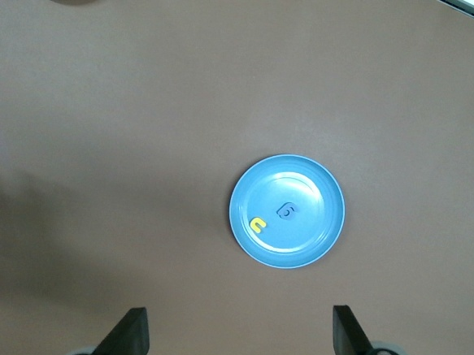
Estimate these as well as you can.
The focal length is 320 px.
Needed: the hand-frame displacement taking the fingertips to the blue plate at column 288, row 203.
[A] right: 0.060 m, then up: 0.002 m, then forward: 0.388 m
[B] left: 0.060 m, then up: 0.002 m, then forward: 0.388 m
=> [A]
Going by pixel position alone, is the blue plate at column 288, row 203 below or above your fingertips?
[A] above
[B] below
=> [A]
